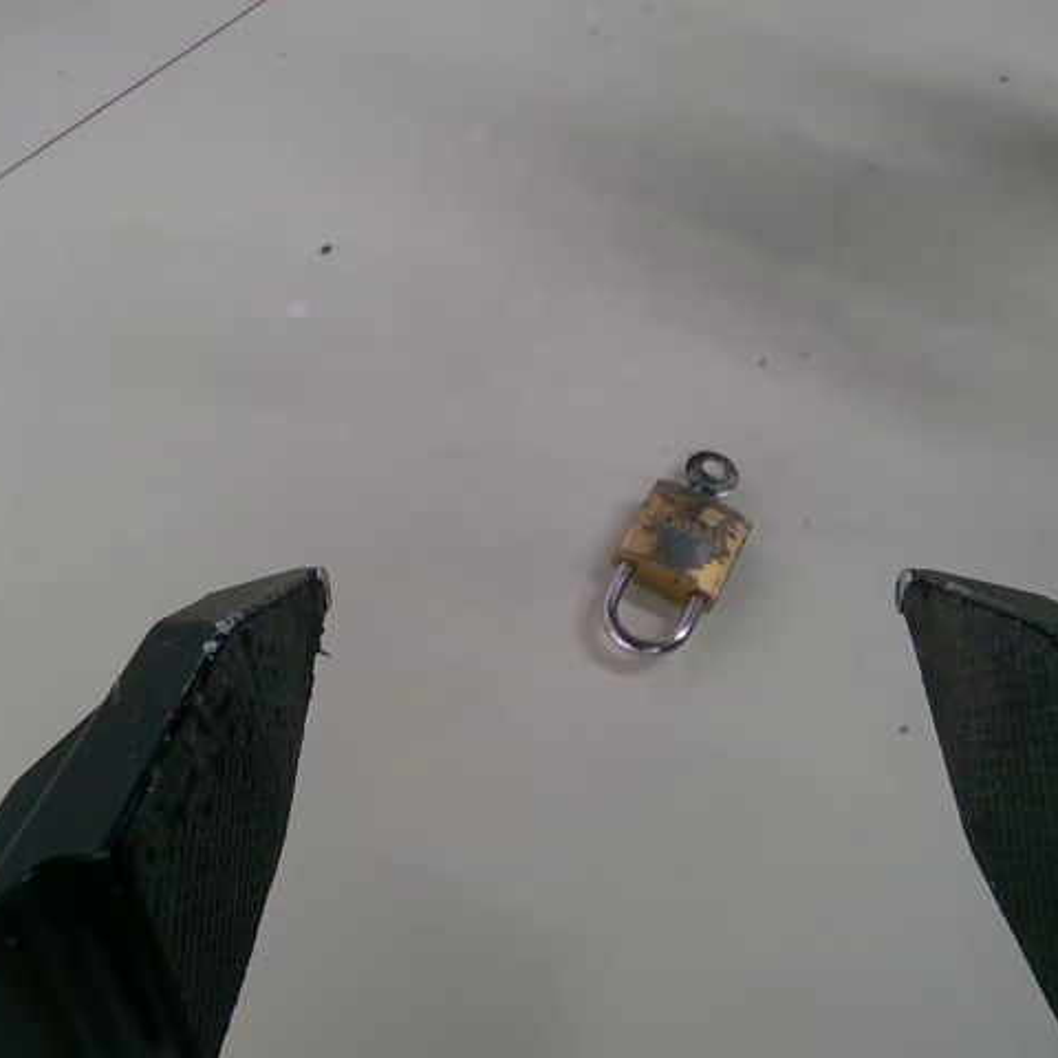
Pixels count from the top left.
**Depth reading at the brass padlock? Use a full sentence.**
The distance between the lens and the brass padlock is 7.3 inches.

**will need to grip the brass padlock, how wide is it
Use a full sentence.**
The breadth of the brass padlock is about 0.9 inches.

